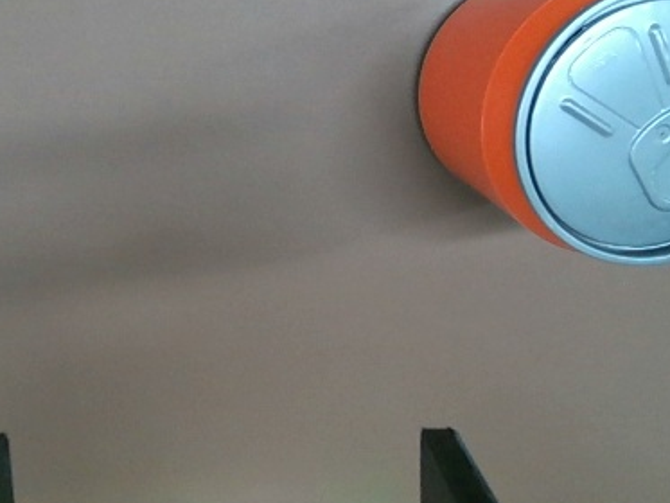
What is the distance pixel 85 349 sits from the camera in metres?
0.624

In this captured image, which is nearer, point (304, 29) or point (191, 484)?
point (304, 29)

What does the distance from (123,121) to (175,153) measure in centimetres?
5.1

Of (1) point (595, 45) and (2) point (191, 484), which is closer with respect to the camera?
(1) point (595, 45)

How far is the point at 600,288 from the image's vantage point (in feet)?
2.182

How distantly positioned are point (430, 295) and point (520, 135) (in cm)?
26.8

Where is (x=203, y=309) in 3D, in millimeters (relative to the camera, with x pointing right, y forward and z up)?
(-119, 625, -52)

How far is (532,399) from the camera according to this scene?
69.6cm

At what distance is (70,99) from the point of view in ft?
1.798

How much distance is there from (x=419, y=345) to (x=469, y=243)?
107 mm

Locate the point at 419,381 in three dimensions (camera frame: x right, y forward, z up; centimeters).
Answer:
(7.7, 67.6, -12.0)

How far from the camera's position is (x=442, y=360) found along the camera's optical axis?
2.200 ft

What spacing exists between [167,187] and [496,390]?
36.2 centimetres

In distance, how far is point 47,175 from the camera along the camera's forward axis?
566mm

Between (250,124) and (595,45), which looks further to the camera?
(250,124)

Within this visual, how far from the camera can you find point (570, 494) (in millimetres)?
738

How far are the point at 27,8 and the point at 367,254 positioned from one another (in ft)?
1.157

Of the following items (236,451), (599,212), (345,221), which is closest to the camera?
(599,212)

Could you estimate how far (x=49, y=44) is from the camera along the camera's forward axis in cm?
53.1

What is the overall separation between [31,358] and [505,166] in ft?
1.485

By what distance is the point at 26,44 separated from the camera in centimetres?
52.9

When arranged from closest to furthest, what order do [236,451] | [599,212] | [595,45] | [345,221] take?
[595,45], [599,212], [345,221], [236,451]

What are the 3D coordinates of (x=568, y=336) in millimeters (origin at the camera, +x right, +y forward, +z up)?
(214, 678, -77)
